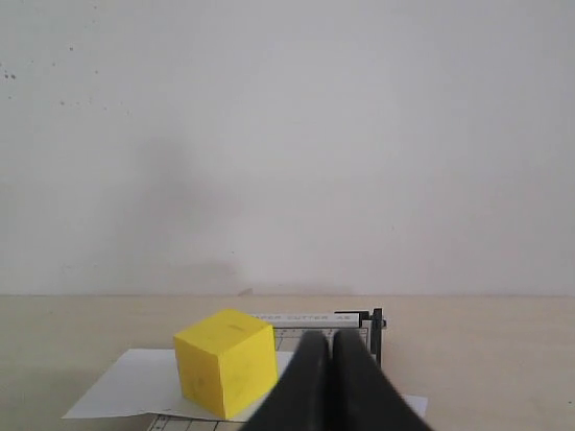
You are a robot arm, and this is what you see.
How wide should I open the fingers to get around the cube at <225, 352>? About 8.2 cm, judging by the image.
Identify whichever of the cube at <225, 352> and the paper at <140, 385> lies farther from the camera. The farther one is the paper.
